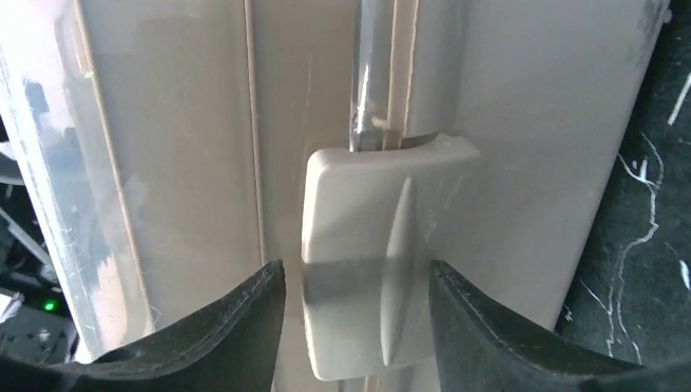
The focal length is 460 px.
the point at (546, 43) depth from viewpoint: 140 millimeters.
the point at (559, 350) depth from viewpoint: 74 millimeters.
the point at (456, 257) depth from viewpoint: 160 millimeters.
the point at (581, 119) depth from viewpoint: 160 millimeters.
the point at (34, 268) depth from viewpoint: 378 millimeters.
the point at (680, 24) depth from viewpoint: 158 millimeters.
